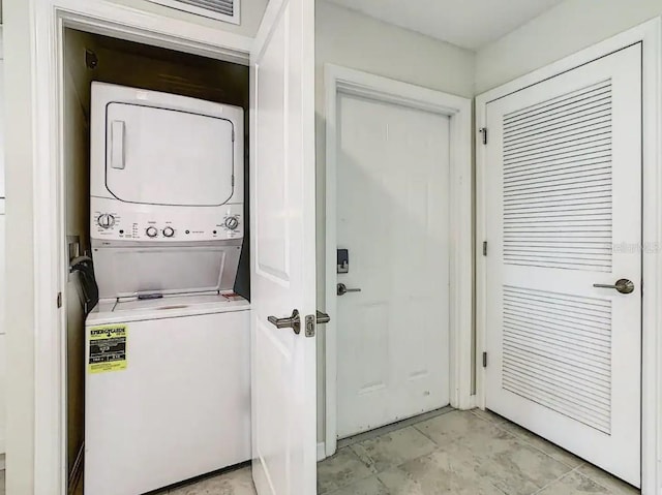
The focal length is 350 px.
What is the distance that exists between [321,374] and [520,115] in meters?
1.91

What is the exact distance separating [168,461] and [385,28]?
253 cm

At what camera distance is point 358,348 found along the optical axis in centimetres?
211

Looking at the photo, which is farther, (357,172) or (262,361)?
(357,172)

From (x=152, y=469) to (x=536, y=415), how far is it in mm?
2049

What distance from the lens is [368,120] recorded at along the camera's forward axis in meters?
2.11

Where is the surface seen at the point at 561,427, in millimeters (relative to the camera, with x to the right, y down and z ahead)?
(1262, 987, 1941)

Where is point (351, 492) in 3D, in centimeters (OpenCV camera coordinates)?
(9, 114, 164)

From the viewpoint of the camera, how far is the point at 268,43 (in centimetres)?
134

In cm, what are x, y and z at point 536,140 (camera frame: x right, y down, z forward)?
(118, -62, 204)

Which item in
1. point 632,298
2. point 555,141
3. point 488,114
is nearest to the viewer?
point 632,298

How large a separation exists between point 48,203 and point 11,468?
38.9 inches

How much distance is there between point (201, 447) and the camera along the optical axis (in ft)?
5.48

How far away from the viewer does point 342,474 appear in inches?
69.4

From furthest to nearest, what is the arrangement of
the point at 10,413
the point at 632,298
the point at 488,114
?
the point at 488,114 > the point at 632,298 > the point at 10,413

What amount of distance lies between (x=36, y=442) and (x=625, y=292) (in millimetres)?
2548

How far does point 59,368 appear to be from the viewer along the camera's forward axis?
54.0 inches

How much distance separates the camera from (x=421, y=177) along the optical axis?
2301 millimetres

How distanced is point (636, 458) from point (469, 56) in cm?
243

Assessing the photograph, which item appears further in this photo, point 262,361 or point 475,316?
point 475,316

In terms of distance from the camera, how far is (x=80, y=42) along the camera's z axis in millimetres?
1829

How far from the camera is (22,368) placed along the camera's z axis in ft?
4.35
